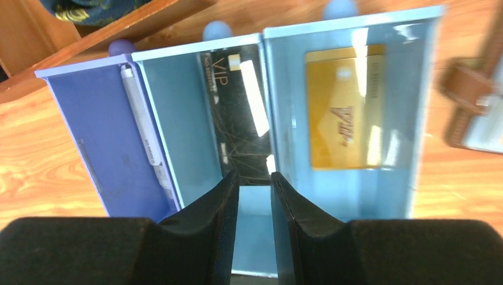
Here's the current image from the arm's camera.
In 'from the camera, the gold VIP card at [344, 70] is on the ___ of the black VIP card at [229, 65]', which option is correct, right or left?
Right
If the black VIP card at [229, 65] stays put and the gold VIP card at [344, 70] is nudged sideways toward it, is the gold VIP card at [344, 70] nudged right or left?
Left
